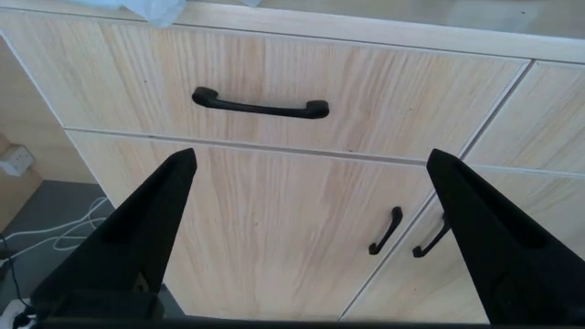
Prompt: camera to pixel (52,197) distance pls
(in cm) Answer in JSON.
Response: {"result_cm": 118.2}

Prompt: So how far away from us is pixel (411,104) in this picture? (in cm) Answer in JSON.
Response: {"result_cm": 25.9}

Prompt: What's the camera's distance to pixel (203,48)? (in cm) Answer in JSON.
Response: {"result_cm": 23.2}

Prompt: Depth reading at pixel (389,265)? (in cm) Answer in JSON.
Response: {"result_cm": 51.5}

